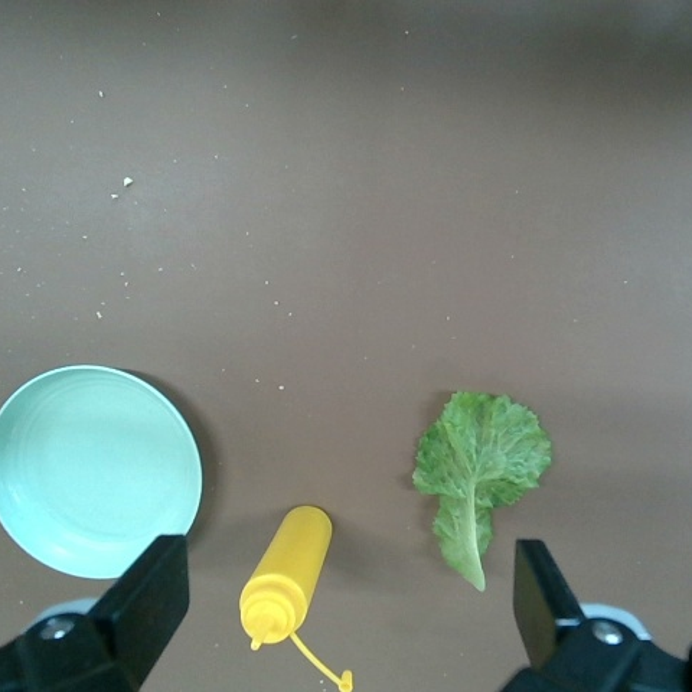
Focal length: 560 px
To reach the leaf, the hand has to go right.
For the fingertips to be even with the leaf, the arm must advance 32.1 centimetres.
